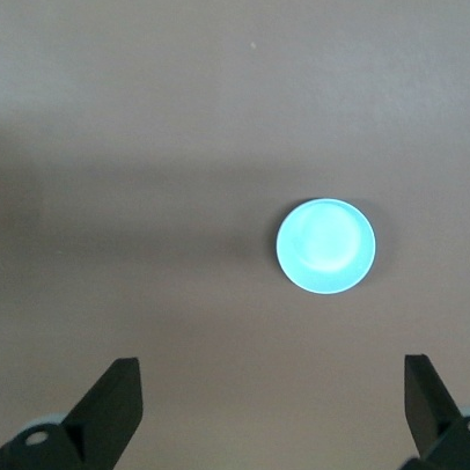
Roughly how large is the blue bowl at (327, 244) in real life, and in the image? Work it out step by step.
Physical size ≈ 12.2 cm
Edge pixels: (277, 245), (375, 245)
Size in the image = 375 − 277 = 98 px
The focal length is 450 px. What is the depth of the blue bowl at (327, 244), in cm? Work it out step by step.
Distance = focal length × physical size / size in the image = 450 × 12.2 / 98 = 56.0 cm
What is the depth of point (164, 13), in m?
0.54
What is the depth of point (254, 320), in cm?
60.6
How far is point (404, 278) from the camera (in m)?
0.59
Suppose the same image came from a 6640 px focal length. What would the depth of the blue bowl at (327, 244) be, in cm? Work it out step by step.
Distance = focal length × physical size / size in the image = 6640 × 12.2 / 98 = 826.6 cm
